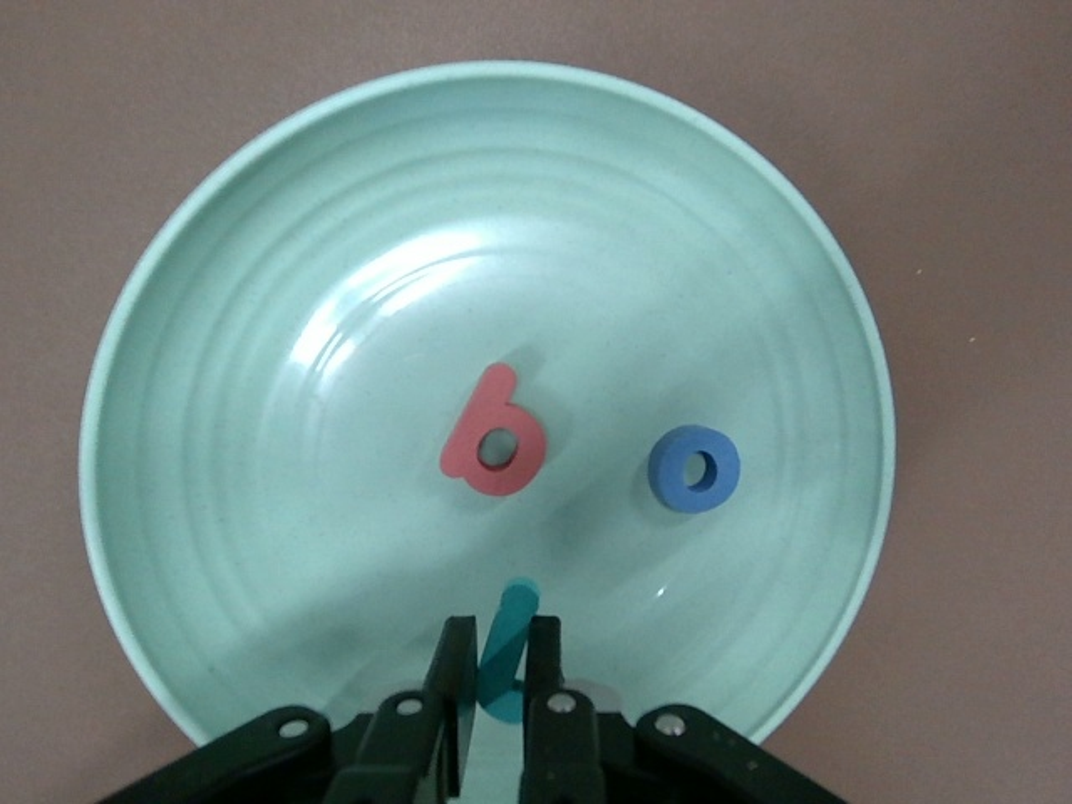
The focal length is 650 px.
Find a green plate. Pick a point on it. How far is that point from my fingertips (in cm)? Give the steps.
Where the fingertips would meet: at (500, 655), depth ≈ 16.4 cm
Green plate: at (302, 335), depth ≈ 16.3 cm
Forward = object depth - fingertip depth = 16.3 - 16.4 = -0.1 cm
Right of the fingertips ≈ -5.0 cm
Down from the fingertips ≈ -8.1 cm
Distance = √(forward² + right² + down²) = √((-0.1)² + (-5.0)² + (-8.1)²) = 9.5 cm
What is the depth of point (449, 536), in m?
0.178
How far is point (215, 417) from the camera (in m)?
0.160
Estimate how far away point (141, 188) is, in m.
0.158
